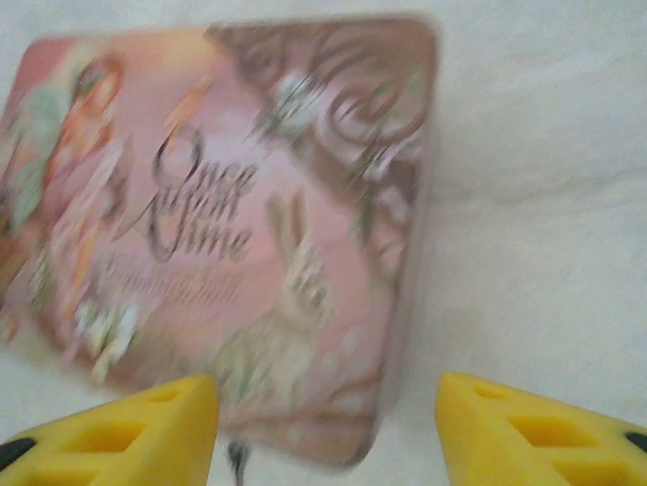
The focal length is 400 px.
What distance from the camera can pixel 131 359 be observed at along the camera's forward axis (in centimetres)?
16.9

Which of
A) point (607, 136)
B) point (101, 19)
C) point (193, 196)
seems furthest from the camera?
point (101, 19)

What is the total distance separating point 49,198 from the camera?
204 millimetres

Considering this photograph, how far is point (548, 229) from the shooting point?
20.6cm

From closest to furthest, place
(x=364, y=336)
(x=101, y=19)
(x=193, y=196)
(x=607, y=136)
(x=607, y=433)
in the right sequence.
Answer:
(x=607, y=433) < (x=364, y=336) < (x=193, y=196) < (x=607, y=136) < (x=101, y=19)

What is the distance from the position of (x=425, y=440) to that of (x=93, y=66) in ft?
0.87

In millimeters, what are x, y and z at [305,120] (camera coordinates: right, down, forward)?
(-5, -51, 165)

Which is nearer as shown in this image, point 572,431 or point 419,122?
point 572,431

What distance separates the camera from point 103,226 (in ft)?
0.62

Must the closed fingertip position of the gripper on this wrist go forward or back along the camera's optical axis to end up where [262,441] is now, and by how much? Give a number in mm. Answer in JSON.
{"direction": "forward", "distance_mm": 51}

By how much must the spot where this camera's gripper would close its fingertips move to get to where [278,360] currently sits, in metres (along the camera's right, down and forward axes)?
(-0.017, 0.008, 0.056)

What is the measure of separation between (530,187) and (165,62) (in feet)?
0.66

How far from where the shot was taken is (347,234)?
0.15m

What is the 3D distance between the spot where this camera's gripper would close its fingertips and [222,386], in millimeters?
74

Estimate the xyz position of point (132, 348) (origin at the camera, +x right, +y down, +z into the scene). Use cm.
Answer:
(-8.0, 4.5, 17.0)

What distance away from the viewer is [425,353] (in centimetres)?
21.2

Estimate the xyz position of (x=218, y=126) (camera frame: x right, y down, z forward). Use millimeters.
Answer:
(-45, -54, 180)

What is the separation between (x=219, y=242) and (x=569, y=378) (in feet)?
0.58

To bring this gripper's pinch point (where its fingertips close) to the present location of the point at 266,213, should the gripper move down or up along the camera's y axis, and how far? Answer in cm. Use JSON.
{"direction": "up", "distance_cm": 4.8}

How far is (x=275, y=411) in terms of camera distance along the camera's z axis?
145 millimetres

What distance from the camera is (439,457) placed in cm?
20.1

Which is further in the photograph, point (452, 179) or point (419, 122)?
point (452, 179)

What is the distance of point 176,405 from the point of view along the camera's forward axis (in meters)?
0.08

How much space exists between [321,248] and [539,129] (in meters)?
0.15

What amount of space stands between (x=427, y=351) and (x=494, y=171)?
0.11 meters

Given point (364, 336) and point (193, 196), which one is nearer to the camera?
point (364, 336)

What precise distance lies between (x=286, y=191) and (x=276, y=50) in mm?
68
